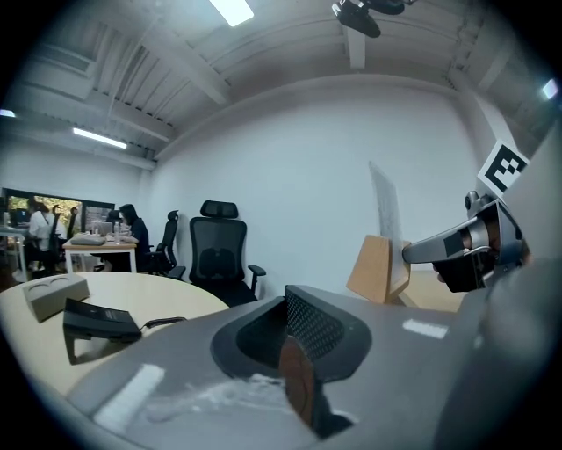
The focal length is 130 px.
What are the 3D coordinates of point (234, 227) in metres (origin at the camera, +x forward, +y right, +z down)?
(1.194, -0.429, 0.047)

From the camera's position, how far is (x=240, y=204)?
4.259ft

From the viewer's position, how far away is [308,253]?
1018mm

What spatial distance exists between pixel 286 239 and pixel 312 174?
579 millimetres

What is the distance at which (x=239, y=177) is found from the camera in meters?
1.33

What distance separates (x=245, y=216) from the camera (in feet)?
4.15

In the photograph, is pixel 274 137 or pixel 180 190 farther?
pixel 180 190

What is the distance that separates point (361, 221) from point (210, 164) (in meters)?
1.81

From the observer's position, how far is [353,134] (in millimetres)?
914

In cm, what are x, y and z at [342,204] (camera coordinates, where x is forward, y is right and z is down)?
(94.2, 45.9, -13.4)

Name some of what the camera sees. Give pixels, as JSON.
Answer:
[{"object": "card holder", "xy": [375, 264]}]

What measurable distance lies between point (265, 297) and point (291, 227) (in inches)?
27.77

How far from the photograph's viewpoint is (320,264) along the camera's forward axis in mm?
976

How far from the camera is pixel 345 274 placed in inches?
35.40

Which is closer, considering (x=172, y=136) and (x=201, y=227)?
(x=201, y=227)

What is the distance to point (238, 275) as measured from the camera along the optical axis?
1121 mm

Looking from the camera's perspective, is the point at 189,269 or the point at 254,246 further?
the point at 189,269

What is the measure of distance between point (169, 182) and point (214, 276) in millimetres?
2168
